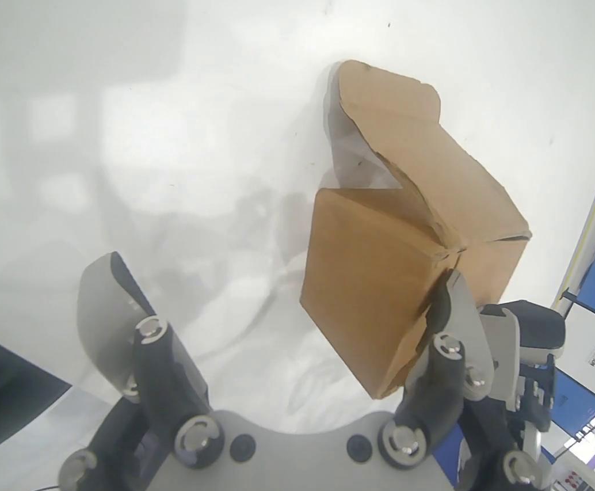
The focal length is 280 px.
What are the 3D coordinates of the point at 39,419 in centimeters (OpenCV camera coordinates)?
(-44.3, 29.6, 43.5)

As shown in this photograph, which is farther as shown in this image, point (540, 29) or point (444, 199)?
point (540, 29)

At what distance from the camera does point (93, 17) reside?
8.8 centimetres

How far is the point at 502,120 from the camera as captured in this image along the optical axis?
0.204m

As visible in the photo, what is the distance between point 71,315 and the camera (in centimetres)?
12.6

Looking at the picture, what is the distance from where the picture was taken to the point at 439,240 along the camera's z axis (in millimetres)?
104

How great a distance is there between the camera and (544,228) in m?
0.335

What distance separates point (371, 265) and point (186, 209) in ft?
0.294

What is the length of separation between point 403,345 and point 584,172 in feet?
1.331

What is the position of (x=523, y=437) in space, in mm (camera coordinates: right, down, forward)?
(128, 108, 138)

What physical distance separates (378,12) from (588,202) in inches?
18.35

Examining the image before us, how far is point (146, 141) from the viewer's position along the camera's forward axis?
111 mm

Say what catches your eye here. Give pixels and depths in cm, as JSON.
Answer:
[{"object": "carton", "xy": [403, 253], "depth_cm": 11.0}]

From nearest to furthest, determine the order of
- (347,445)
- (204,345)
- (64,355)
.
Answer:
(347,445), (64,355), (204,345)

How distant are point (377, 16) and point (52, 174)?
155mm

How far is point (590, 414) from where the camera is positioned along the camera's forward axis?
10.087 ft

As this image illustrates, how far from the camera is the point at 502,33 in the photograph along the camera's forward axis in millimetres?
167

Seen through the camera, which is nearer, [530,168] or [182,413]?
[182,413]
